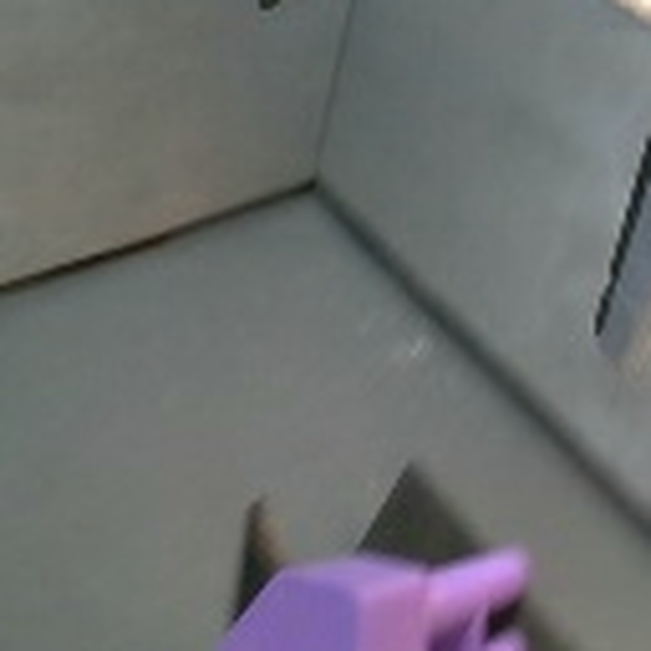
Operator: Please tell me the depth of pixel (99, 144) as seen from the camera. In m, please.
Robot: 0.474
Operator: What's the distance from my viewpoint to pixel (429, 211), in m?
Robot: 0.527
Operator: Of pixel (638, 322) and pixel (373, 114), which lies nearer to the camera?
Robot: pixel (638, 322)
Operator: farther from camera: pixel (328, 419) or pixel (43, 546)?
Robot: pixel (328, 419)
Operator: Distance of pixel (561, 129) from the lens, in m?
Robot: 0.504
